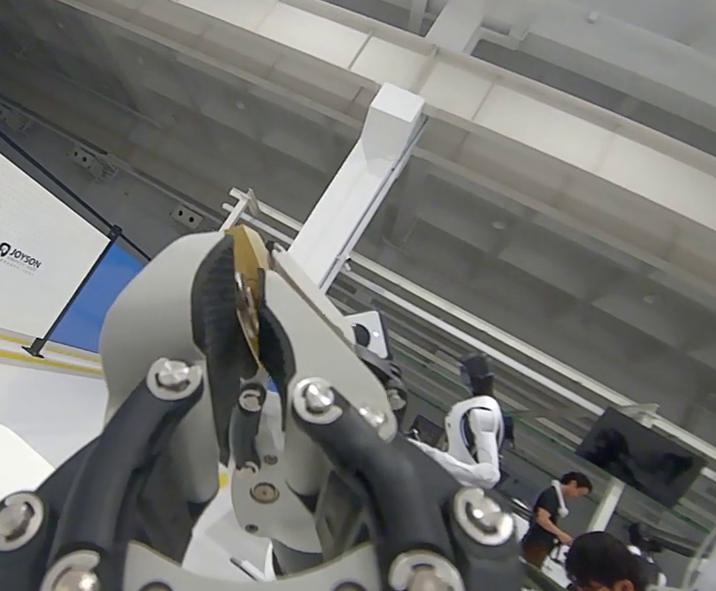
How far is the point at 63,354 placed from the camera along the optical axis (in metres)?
3.448

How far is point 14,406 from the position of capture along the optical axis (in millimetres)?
2095

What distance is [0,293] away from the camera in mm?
2516

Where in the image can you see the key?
(246, 272)

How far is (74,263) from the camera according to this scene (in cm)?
301.4

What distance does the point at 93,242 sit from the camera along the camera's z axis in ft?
10.117

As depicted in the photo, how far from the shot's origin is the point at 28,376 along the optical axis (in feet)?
8.428

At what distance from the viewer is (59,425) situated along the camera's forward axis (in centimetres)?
228.9

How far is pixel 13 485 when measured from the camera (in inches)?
18.95
